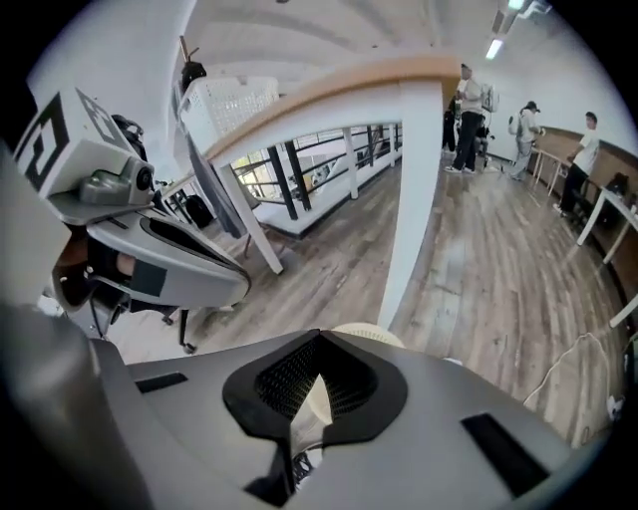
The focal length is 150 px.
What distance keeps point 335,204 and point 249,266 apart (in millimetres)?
914

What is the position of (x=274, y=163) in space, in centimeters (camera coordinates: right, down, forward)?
(-32.0, -63.2, 90.4)

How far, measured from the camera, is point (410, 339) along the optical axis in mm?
528

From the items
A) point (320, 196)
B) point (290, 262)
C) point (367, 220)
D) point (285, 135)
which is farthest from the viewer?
point (320, 196)

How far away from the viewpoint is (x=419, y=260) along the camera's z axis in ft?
2.601

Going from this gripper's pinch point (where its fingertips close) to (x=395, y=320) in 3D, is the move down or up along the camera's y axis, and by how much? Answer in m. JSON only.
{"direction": "down", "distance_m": 0.238}

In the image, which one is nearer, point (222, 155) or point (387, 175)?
point (222, 155)

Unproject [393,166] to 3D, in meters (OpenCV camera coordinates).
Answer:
(1.224, -1.519, 2.177)

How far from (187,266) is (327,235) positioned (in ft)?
3.559

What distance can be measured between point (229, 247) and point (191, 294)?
148.4cm

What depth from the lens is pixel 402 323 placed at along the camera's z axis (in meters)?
0.584

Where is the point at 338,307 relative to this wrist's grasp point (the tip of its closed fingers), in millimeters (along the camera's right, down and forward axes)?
(91, 201, 604)

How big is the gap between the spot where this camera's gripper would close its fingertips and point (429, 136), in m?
0.241

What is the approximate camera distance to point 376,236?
3.339 ft

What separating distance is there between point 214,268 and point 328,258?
0.880 metres

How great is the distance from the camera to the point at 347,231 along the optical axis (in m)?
1.120

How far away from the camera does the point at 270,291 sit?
2.819 feet

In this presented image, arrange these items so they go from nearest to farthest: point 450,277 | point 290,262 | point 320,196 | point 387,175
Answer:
1. point 450,277
2. point 290,262
3. point 320,196
4. point 387,175

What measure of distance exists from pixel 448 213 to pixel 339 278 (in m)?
1.134

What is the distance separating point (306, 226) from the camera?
1.143m

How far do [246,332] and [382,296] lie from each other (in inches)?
28.62

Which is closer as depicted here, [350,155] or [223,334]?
[223,334]

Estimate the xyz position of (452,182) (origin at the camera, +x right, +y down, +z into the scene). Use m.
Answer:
(1.711, -0.959, 1.464)

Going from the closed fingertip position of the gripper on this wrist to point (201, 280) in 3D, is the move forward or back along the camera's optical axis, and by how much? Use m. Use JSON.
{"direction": "back", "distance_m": 0.029}

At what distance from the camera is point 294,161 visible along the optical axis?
1.014 metres

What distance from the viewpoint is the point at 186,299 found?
0.073 metres

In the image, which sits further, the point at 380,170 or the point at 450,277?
the point at 380,170
